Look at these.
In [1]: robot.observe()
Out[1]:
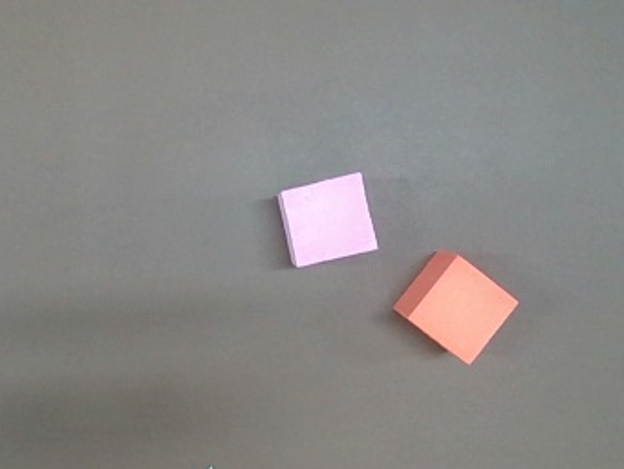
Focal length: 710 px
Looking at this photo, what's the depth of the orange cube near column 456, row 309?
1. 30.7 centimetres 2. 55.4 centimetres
2
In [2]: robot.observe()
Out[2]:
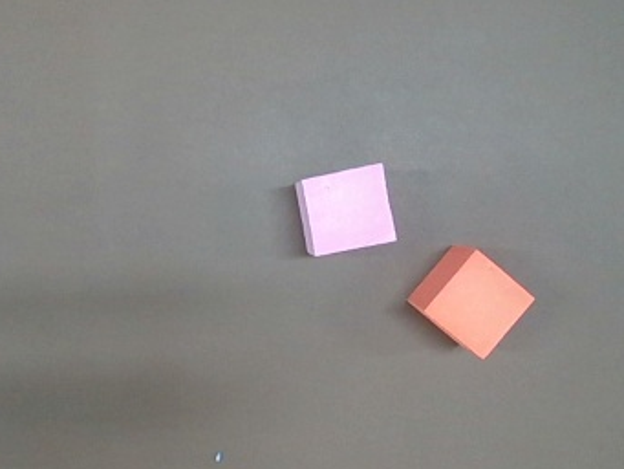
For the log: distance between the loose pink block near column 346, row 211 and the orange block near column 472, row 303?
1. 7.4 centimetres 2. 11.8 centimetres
2
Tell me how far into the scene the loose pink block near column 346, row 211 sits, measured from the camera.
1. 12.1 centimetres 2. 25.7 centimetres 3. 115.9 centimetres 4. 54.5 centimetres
4
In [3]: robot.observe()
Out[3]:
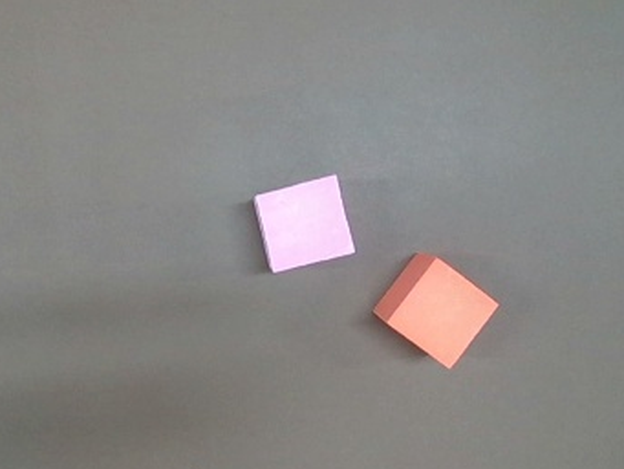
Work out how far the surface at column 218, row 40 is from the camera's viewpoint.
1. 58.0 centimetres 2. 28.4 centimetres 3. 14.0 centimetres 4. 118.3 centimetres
1
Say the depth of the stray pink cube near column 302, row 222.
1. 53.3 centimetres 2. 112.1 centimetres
1
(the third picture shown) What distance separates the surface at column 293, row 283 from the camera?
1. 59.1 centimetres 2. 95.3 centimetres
1
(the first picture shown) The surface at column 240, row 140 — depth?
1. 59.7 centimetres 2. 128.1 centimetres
1
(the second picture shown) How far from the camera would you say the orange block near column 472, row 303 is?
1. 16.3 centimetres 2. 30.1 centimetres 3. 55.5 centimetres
3
